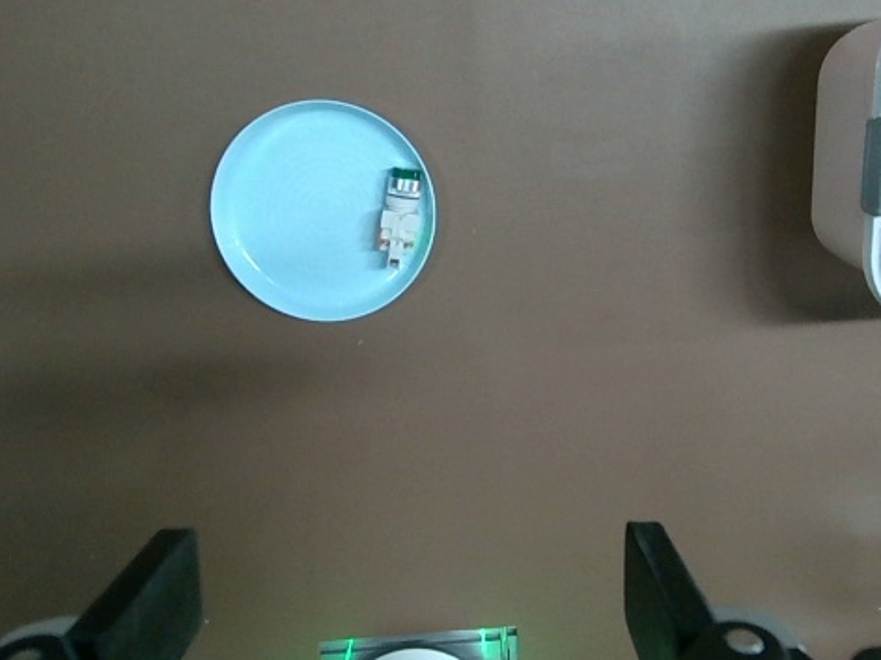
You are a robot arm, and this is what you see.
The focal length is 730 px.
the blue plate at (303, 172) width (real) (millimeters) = 185
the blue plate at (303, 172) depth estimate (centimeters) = 60.1
